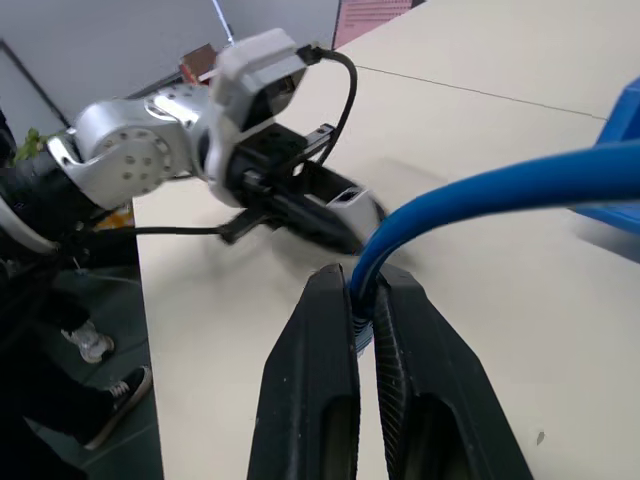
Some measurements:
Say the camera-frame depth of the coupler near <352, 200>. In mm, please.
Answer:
I'd estimate 223 millimetres.
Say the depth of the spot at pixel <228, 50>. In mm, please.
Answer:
I'd estimate 196 millimetres.
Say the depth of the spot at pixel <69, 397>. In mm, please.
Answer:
I'd estimate 980 millimetres.
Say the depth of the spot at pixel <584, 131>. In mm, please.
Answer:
I'd estimate 302 millimetres.
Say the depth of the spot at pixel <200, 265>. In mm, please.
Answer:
I'd estimate 340 millimetres.
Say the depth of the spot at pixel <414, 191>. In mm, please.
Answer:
I'd estimate 317 millimetres.
